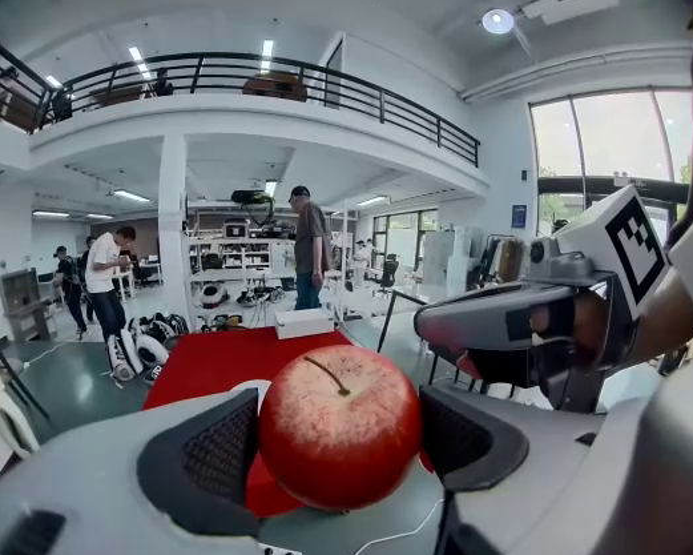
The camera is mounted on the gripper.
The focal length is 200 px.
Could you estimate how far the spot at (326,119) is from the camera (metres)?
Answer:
2.096 m
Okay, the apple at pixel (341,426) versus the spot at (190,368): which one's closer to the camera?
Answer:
the apple at pixel (341,426)
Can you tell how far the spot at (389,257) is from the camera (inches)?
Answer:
221.1 in
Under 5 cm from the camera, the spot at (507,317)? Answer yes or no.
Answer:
no
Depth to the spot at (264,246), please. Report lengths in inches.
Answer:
272.2 in
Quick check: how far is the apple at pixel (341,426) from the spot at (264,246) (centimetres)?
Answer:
756.5 cm
